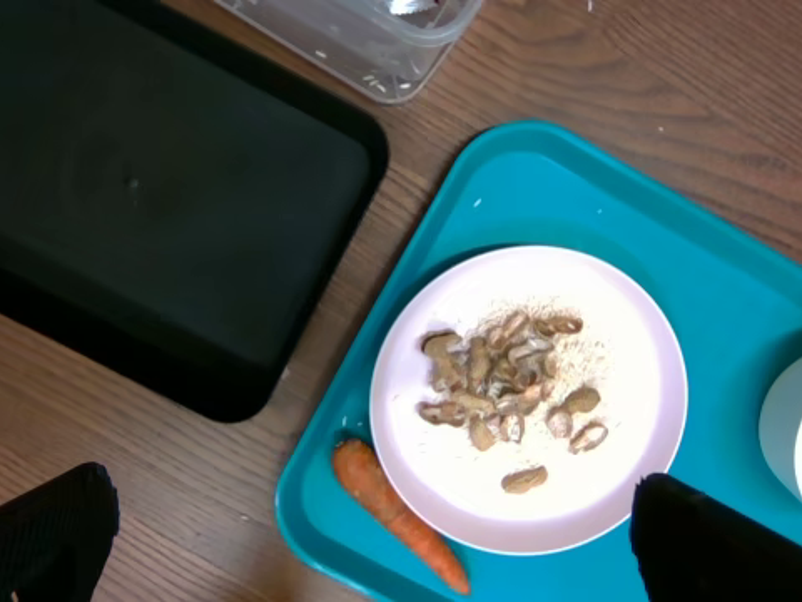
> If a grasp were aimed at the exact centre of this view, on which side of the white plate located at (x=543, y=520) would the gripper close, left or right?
left
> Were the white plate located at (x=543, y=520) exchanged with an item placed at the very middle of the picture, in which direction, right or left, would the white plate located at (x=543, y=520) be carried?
left
